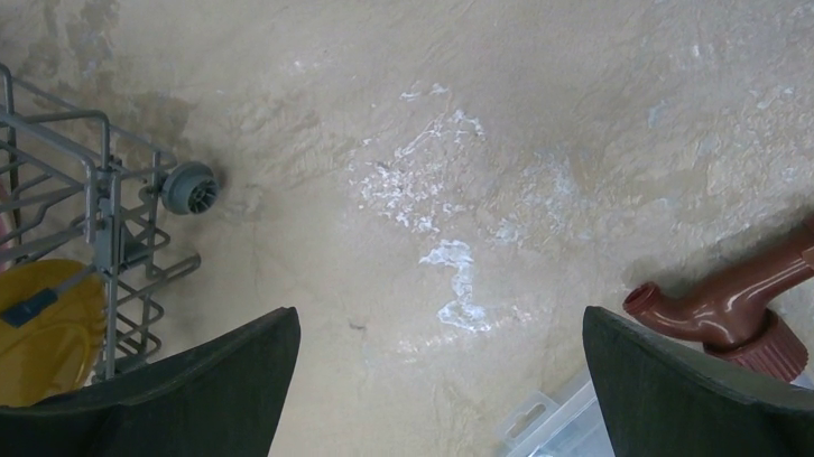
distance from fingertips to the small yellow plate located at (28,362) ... 25.5 cm
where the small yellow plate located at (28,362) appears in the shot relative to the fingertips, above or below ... below
